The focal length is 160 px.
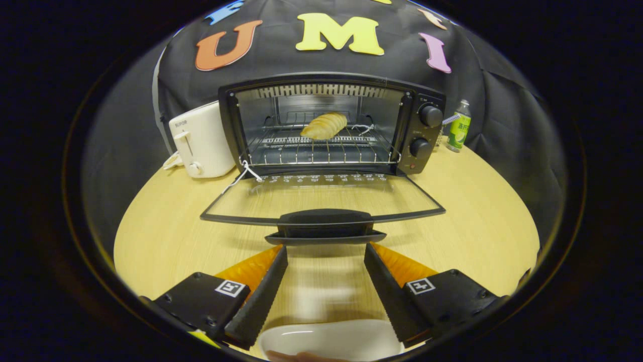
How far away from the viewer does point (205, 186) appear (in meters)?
0.261

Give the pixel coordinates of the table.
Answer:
[166,237]

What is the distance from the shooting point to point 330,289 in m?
0.135

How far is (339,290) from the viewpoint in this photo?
13.4cm

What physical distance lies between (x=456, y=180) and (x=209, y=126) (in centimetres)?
49.1

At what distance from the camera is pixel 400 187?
0.847 feet

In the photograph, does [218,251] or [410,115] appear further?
[410,115]

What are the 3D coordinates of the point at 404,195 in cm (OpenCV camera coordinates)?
(12.6, 1.4, 24.3)

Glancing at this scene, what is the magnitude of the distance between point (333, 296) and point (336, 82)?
267mm

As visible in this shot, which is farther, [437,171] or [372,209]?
[437,171]

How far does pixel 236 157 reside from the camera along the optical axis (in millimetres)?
223

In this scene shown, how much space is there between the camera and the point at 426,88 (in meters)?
0.151

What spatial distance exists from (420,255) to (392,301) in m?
0.119

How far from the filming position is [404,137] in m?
0.211

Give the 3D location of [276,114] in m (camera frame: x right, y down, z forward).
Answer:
(-0.117, -0.197, 0.341)

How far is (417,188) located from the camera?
25.2 centimetres

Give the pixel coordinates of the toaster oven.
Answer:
(332,126)

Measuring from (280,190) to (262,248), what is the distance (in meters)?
0.112

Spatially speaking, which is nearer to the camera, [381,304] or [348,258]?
[381,304]
